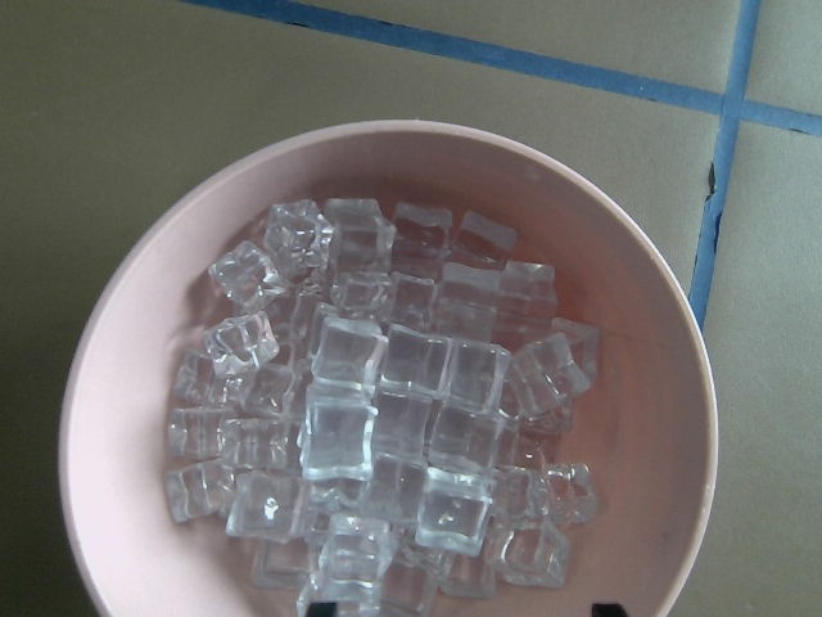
What distance is the pink bowl @ (x=644, y=433) from the camera at? Measure in centimetres. 22 cm
Quick check: the ice @ (x=240, y=343) wider than 4 cm? No
What's the depth to the ice @ (x=240, y=343)? Measure in centimetres. 22 cm
